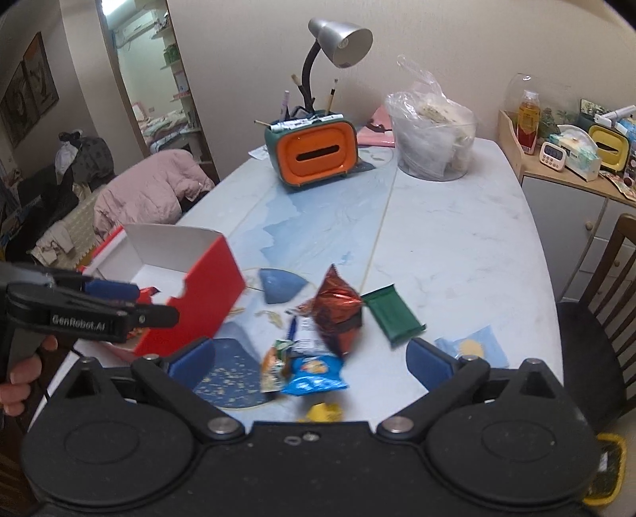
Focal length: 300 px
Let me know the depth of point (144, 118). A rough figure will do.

391 cm

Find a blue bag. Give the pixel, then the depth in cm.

(312, 372), 30 cm

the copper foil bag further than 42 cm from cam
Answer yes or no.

no

